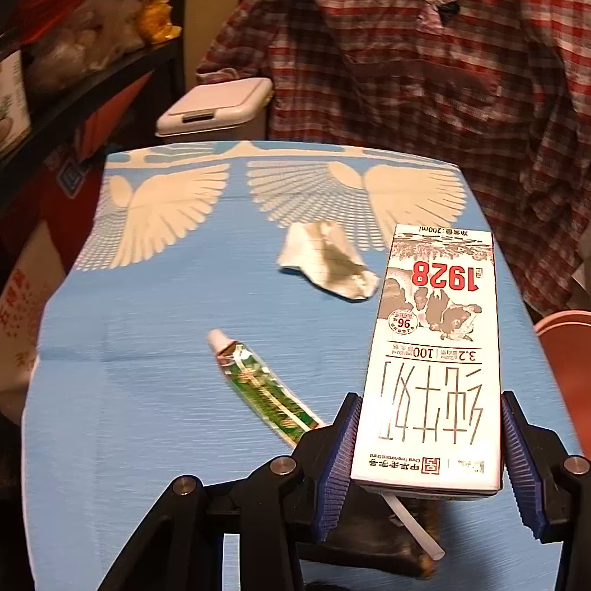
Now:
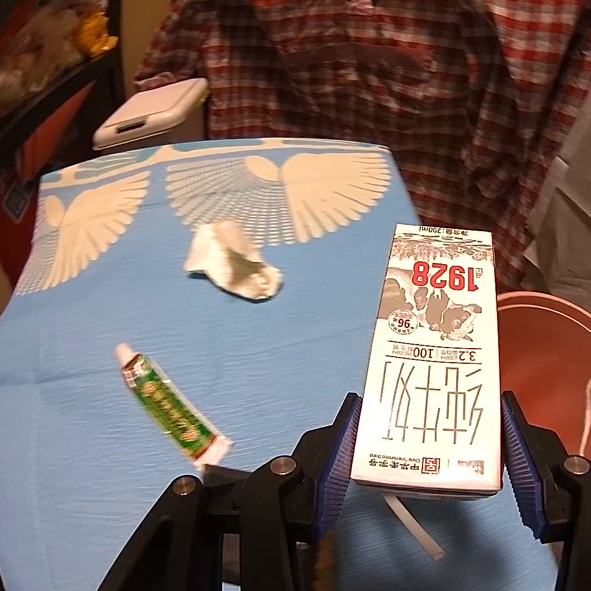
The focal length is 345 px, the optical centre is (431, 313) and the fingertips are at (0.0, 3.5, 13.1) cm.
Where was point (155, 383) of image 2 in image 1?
[253, 370]
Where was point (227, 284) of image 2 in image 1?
[324, 282]
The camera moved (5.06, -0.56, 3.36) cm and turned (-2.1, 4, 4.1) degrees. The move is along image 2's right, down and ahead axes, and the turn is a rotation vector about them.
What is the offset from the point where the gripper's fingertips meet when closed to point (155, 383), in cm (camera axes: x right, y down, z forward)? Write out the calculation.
Match in image 1: (253, 370)
Lens distortion: too large to triangulate
Estimated depth ≈ 17.6 cm
Right of the camera ≈ -18.9 cm
Down from the camera ≈ 4.8 cm
Offset = (right, down, depth) − fingertips = (-18.9, 4.8, 17.6) − (0.0, 3.5, 13.1) = (-18.9, 1.3, 4.5) cm
Between the fingers? no
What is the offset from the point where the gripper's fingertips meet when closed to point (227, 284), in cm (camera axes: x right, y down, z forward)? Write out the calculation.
Match in image 1: (324, 282)
Lens distortion: too large to triangulate
Estimated depth ≈ 24.0 cm
Right of the camera ≈ -16.3 cm
Down from the camera ≈ -2.3 cm
Offset = (right, down, depth) − fingertips = (-16.3, -2.3, 24.0) − (0.0, 3.5, 13.1) = (-16.3, -5.8, 10.9) cm
Between the fingers? no
